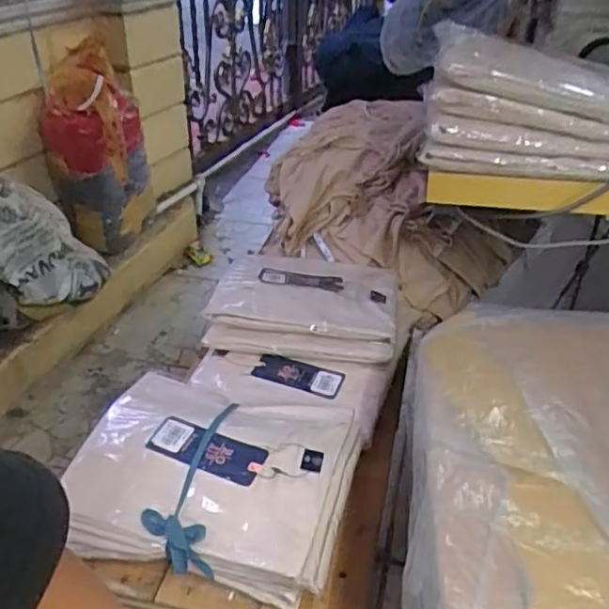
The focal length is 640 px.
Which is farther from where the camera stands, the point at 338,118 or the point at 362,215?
the point at 338,118

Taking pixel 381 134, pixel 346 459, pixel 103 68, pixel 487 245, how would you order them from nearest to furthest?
pixel 346 459, pixel 487 245, pixel 381 134, pixel 103 68

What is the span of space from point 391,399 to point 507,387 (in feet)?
0.894

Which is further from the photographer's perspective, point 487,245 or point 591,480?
point 487,245

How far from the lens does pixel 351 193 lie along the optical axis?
1025 millimetres

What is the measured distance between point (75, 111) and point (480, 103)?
1.182 metres

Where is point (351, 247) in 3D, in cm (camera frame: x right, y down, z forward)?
(7.7, -9.2, 103.0)

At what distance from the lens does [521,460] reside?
472 millimetres

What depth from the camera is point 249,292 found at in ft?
2.942

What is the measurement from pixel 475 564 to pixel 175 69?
176.7cm

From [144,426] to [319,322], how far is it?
278 millimetres

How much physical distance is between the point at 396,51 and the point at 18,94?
87.0 cm

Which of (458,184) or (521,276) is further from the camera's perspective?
(521,276)

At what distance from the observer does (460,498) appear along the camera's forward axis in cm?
44.0

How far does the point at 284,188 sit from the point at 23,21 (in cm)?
71.9

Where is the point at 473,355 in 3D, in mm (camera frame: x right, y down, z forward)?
(156, 47, 589)

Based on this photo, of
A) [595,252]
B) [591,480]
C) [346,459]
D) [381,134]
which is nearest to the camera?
[591,480]

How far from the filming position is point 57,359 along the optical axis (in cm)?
158.9

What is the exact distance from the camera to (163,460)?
0.629 meters

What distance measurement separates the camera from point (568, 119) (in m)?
0.664

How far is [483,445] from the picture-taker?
0.480 metres

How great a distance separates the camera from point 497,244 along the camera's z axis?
1.021m

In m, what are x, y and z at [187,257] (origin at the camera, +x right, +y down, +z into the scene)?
(-0.370, -0.147, 2.019)
